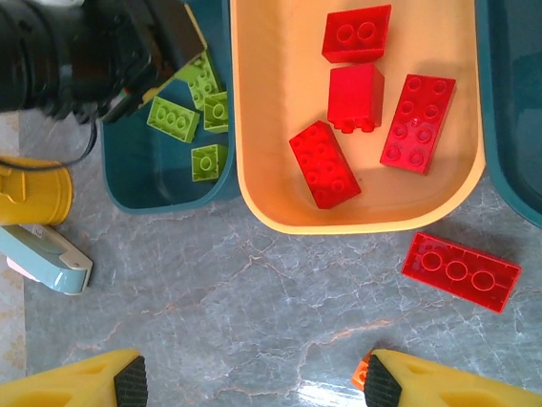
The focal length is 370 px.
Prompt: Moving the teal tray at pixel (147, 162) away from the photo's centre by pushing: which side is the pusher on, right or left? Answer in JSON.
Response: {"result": "right"}

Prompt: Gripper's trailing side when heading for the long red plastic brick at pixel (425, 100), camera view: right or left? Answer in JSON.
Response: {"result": "left"}

